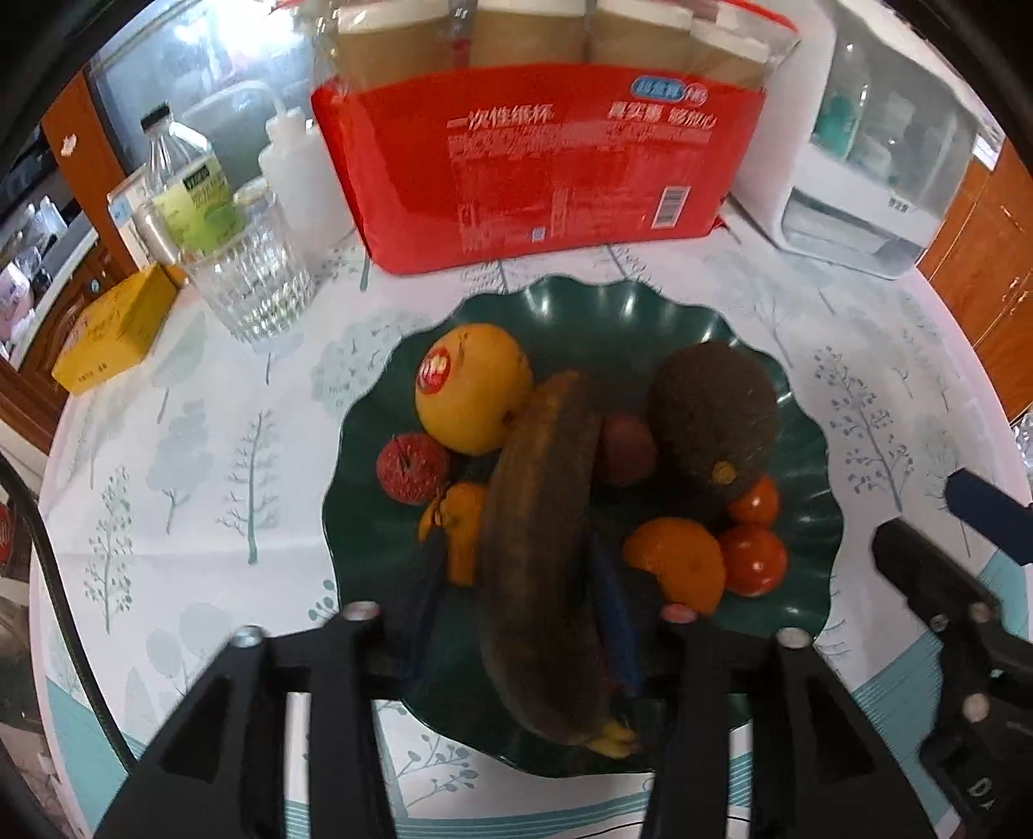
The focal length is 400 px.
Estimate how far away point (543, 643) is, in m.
0.095
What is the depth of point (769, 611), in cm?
13.9
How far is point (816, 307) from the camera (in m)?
0.241
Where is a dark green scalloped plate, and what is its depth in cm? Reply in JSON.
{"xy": [807, 465], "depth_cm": 16.1}
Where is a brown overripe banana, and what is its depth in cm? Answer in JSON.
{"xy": [543, 549], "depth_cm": 10.6}
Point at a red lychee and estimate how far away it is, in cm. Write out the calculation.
Location: (414, 465)
Endpoints: (390, 498), (436, 442)
Size in the image = √((436 − 390)² + (498 − 442)²) = 72 px
Real size ≈ 3.1 cm
Distance from the camera = focal length × real size / size in the image = 400 × 3.1 / 72 = 17.2 cm
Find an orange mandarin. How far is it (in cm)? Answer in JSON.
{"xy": [678, 562], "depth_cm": 12.7}
